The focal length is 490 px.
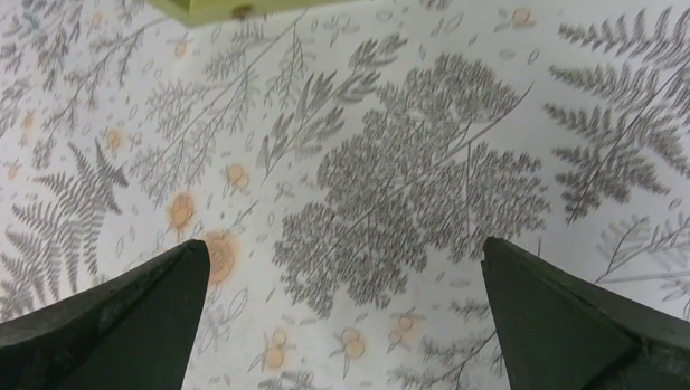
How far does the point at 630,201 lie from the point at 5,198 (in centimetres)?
41.9

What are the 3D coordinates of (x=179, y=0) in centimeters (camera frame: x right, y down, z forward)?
(-9.9, -11.6, 28.7)

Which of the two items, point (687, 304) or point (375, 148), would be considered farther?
point (375, 148)

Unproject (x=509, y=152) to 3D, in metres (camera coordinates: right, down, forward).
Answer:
(0.077, -0.020, 0.225)

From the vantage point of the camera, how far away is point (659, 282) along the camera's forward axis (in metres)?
0.196

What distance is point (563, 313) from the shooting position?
9.5 cm

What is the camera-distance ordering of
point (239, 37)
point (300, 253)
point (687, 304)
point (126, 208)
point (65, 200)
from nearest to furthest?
point (687, 304) < point (300, 253) < point (239, 37) < point (126, 208) < point (65, 200)

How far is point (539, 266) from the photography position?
115 millimetres

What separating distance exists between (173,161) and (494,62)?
0.201m

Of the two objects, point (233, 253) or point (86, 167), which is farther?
point (86, 167)

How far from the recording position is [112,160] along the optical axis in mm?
329

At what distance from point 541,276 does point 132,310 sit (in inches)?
3.47

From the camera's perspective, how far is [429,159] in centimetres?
24.0

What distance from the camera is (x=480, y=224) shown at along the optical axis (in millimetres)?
227

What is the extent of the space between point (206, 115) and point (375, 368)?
179mm

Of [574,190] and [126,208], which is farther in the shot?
[126,208]

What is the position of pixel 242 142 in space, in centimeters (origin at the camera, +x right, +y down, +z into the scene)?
(-6.1, -3.1, 28.7)

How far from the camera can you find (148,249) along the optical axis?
307 mm

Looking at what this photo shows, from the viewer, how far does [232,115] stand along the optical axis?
29.2 cm

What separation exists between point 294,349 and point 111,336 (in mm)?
178

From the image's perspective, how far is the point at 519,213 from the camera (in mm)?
220

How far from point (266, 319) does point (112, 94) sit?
19.6 cm

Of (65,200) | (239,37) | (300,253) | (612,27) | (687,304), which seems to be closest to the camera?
(687,304)
